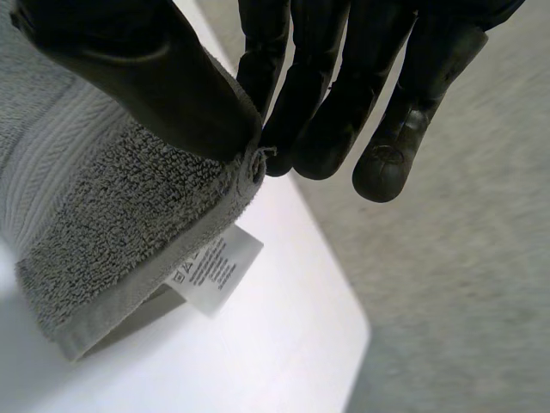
**Question:** How far does the point at column 469, row 294 sit from the point at column 512, row 32 in centimetres?
**Answer:** 45.0 cm

**Question:** How far does the point at column 186, row 321 sit from the point at column 324, row 218 in centimetres?
**Answer:** 42.4 cm

**Question:** How far does the point at column 474, row 197 sit from the point at column 475, row 125 in centimetres?
**Answer:** 12.6 cm

**Question:** Can you tell how far the point at column 474, row 197 is from the camera in centimetres?
**Answer:** 59.7 cm

**Question:** How much distance separates the camera from the point at column 512, row 32 in centimetres?
**Answer:** 51.4 cm

